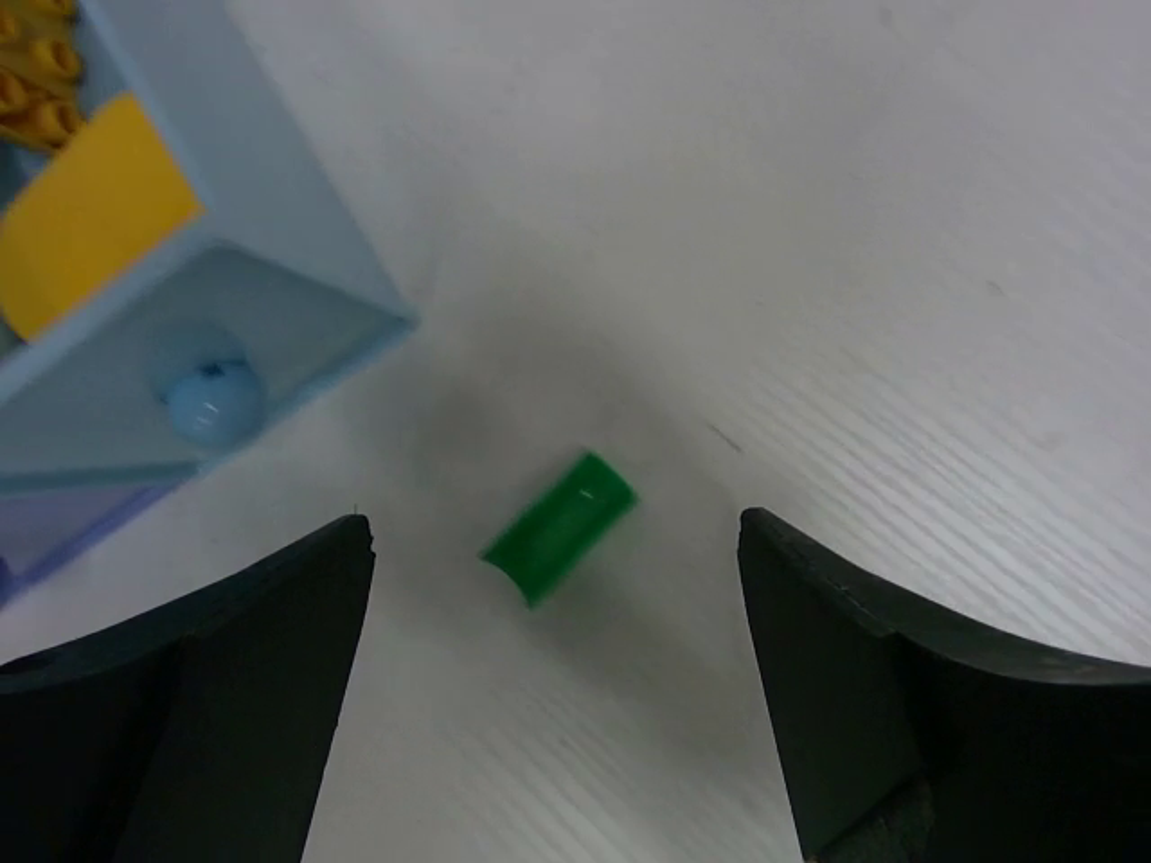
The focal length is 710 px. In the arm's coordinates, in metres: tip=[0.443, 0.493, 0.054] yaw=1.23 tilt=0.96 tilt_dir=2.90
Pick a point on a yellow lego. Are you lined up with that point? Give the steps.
Yellow lego: pixel (42, 67)
Going straight down, the gripper lands at: (563, 526)
Error right in the image ~ -0.126 m
Error up in the image ~ 0.114 m
Image right, in the arm's axes = (cos(yaw), sin(yaw)) = (cos(1.23), sin(1.23)) = (0.334, 0.942)
Image up, in the arm's axes = (-sin(yaw), cos(yaw)) = (-0.942, 0.334)
Move = error right * image right + error up * image up = -0.126 * (0.334, 0.942) + 0.114 * (-0.942, 0.334) = (-0.149, -0.081) m
Goal = tip + move = (0.443, 0.493) + (-0.149, -0.081) = (0.294, 0.412) m
Length of the move = sqrt((-0.149)**2 + (-0.081)**2) = 0.170 m
Lined up (within 0.02 m)? 0.170 >= 0.02, so no
